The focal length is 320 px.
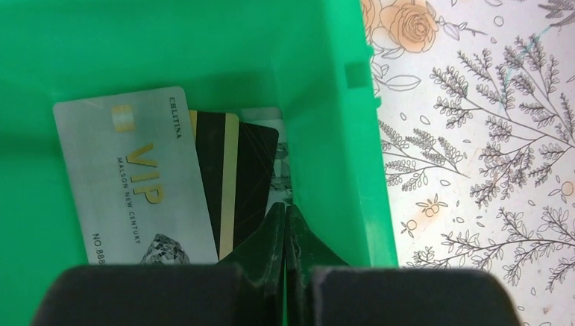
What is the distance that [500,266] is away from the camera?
18.8 centimetres

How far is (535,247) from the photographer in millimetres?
193

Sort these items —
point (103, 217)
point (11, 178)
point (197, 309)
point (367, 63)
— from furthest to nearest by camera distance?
point (103, 217)
point (11, 178)
point (367, 63)
point (197, 309)

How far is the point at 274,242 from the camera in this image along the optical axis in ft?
0.315

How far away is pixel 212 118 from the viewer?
0.148 meters

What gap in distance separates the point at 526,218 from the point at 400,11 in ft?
0.467

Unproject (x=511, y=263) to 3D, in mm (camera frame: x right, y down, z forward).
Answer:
(134, 60, 189)

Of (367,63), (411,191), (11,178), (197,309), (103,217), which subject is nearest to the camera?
(197,309)

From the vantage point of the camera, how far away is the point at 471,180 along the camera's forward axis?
18.3 cm

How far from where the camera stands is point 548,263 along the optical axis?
195 millimetres

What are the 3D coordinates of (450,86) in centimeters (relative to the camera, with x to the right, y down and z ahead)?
(9.1, -4.2, 18.0)

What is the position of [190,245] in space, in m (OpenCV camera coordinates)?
(-0.044, 0.038, 0.146)

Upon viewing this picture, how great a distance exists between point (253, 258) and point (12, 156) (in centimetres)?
9.8

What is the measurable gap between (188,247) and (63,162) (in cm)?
6.5

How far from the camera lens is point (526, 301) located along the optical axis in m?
0.192

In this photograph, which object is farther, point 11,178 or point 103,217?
point 103,217

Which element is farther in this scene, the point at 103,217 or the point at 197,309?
the point at 103,217

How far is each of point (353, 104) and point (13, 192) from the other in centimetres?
12.0

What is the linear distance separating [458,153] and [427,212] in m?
0.038

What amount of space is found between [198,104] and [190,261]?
0.072 metres

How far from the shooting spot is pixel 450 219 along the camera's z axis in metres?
0.181

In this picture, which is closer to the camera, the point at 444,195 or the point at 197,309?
the point at 197,309

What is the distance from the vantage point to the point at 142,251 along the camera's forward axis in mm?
142
